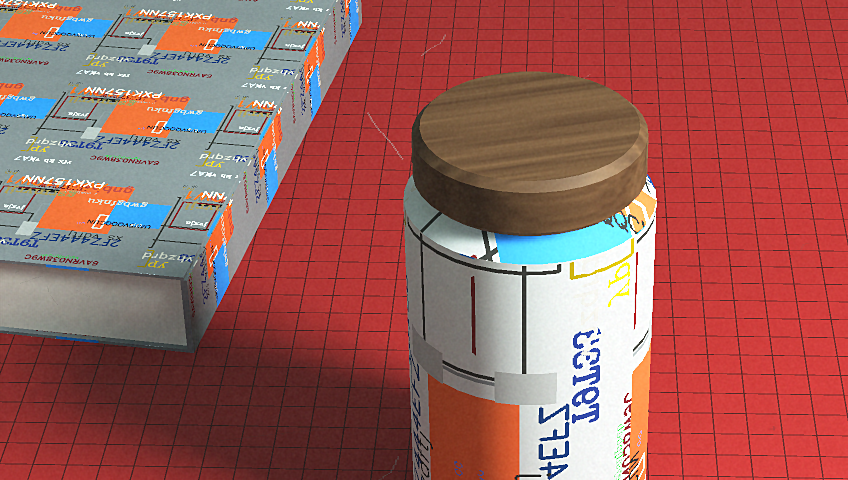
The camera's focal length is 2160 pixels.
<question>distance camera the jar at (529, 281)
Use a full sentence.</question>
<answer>The photo places the jar at (529, 281) at a depth of 50.5 centimetres.</answer>
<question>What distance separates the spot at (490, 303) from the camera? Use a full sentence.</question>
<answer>From the lens, the spot at (490, 303) is about 51.0 centimetres away.</answer>
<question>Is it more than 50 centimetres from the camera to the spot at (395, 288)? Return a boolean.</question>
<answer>True</answer>
